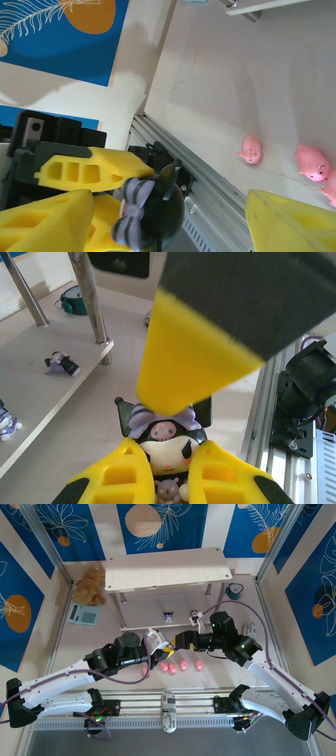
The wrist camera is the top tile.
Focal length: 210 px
spatial distance the spot at (292,138) to the figurine at (157,210) = 274 millimeters
depth excess of the spot at (152,59) over the spot at (10,64) = 183 millimeters
the spot at (201,8) depth estimate = 531 millimeters
camera-to-figurine at (157,210) distance = 102 millimeters
the spot at (179,123) distance from viewpoint = 542 millimeters
the spot at (201,8) → the spot at (152,59) length = 268 millimeters
